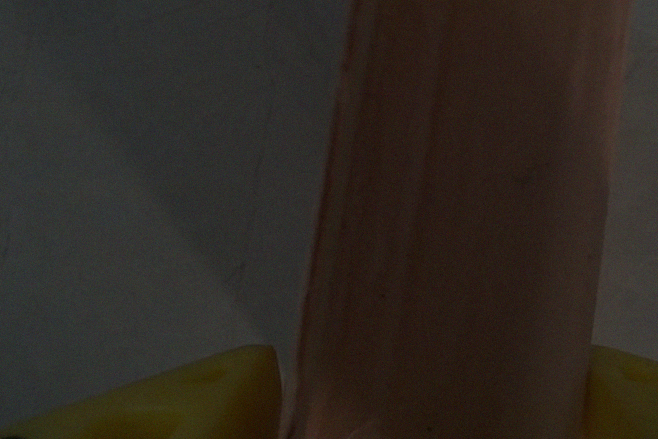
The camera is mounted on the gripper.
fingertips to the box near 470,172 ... Right by 0.3 inches, then up by 1.4 inches, then forward by 0.1 inches
